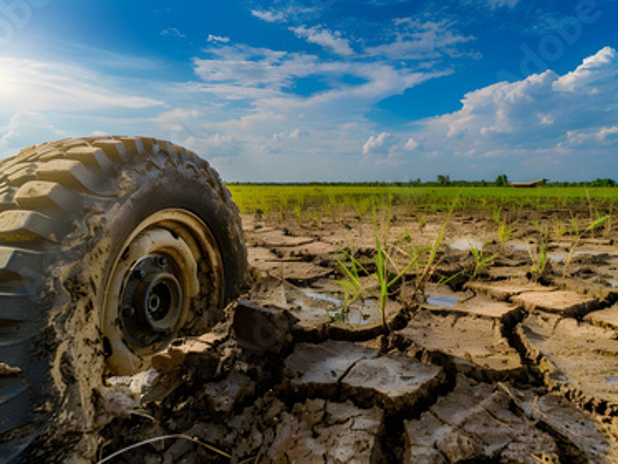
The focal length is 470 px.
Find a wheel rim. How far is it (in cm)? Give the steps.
Position in the image: (159, 287)
Edges: (111, 372), (197, 217)
Span in pixels = √((197 - 111)² + (372 - 217)²) = 177 px
Actual span ≈ 37.5 cm
Depth = focal length × actual span / span in pixels = 470 × 37.5 / 177 = 99.6 cm
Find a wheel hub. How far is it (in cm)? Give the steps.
Position in the image: (151, 300)
Edges: (143, 345), (159, 254)
Span in pixels = √((159 - 143)² + (345 - 254)²) = 92 px
Actual span ≈ 19.2 cm
Depth = focal length × actual span / span in pixels = 470 × 19.2 / 92 = 98.1 cm
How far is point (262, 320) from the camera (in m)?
1.195
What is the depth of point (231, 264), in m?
1.228
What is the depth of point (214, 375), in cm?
106.4
